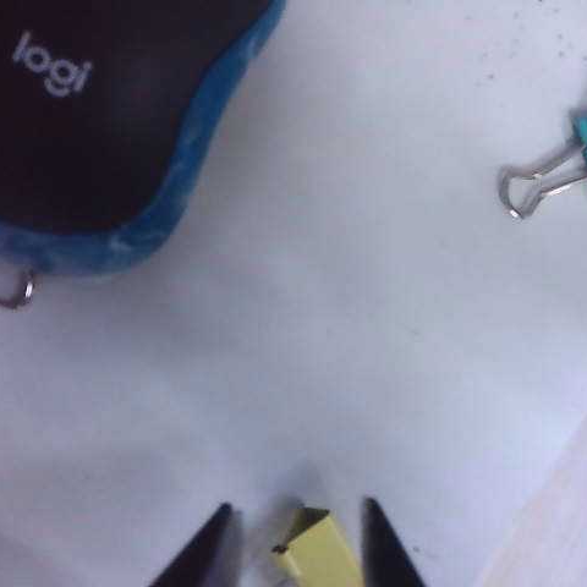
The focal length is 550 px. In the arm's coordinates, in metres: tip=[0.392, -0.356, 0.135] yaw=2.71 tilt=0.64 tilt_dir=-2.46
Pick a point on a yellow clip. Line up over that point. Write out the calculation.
Yellow clip: at (318, 554)
Where the gripper would land: (258, 452)
Gap right in the picture ≈ 0.015 m
Gap up in the picture ≈ -0.023 m
Picture right, in the arm's axes = (cos(yaw), sin(yaw)) = (cos(2.71), sin(2.71)) = (-0.908, 0.418)
Picture up, in the arm's axes = (-sin(yaw), cos(yaw)) = (-0.418, -0.908)
Move = gap right · picture right + gap up · picture up = 0.015 · (-0.908, 0.418) + (-0.023) · (-0.418, -0.908) = (-0.004, 0.027) m
New position = tip + move = (0.392, -0.356) + (-0.004, 0.027) = (0.388, -0.329) m
Length of the move = √((-0.004)² + 0.027²) = 0.027 m
Lined up already (within 0.02 m)? 0.027 ≥ 0.02, so no
